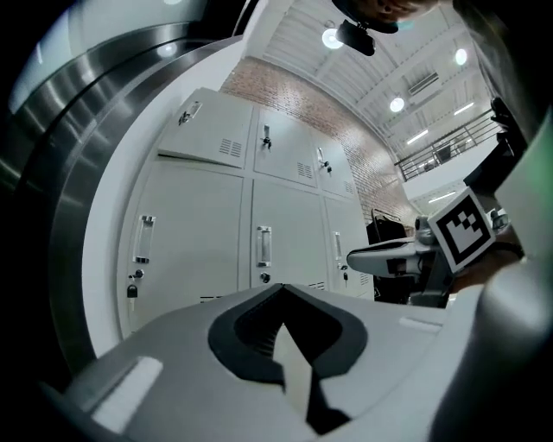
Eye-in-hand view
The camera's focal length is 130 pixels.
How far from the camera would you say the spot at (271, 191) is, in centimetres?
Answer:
39.9 cm
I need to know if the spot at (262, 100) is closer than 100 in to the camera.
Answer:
yes
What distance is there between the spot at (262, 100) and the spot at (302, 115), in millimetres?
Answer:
597 mm
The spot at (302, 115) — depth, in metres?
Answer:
1.516 m
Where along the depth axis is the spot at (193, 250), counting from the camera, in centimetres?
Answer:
25.8 cm
